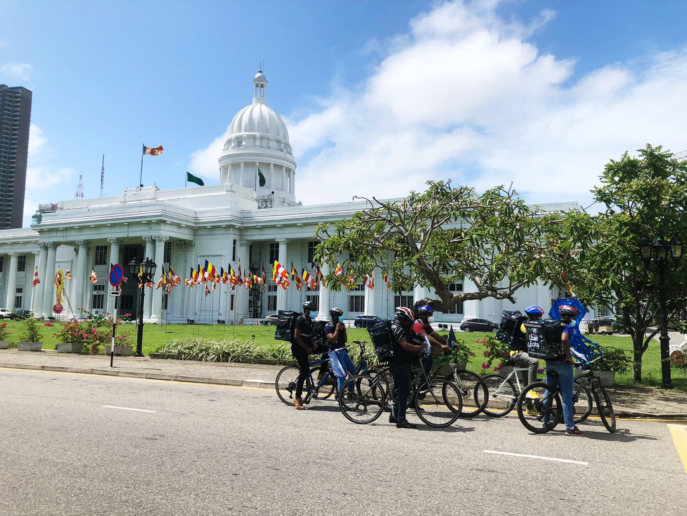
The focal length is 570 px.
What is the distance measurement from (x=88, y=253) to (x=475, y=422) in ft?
219

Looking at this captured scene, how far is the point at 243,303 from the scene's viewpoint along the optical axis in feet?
204

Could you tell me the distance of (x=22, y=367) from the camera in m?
18.5

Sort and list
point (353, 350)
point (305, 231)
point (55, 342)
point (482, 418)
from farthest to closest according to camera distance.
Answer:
1. point (305, 231)
2. point (55, 342)
3. point (353, 350)
4. point (482, 418)

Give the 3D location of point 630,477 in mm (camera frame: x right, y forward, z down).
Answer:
(3209, 6398, 2450)

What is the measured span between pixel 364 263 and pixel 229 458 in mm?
9107

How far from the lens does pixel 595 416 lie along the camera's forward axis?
1055cm

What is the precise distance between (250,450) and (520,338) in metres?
5.26

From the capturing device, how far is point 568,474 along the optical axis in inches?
254

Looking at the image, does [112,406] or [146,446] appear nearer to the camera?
[146,446]

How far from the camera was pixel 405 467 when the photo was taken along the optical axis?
6676 millimetres

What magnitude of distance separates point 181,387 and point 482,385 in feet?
25.3

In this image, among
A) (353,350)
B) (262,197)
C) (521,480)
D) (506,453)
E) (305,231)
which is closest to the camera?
(521,480)

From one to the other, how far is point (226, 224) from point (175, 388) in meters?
48.1

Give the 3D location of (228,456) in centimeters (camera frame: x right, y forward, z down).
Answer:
(-141, 701, 243)

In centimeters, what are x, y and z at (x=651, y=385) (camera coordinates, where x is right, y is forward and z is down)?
(767, 1424, 318)

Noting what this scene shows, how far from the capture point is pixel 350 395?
9680 millimetres

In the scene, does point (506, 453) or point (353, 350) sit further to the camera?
point (353, 350)

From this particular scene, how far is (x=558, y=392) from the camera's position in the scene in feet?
28.7

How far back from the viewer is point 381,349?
9.15 metres

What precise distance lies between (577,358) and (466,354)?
6318mm

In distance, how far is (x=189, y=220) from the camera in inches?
2424

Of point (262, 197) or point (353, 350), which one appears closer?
point (353, 350)
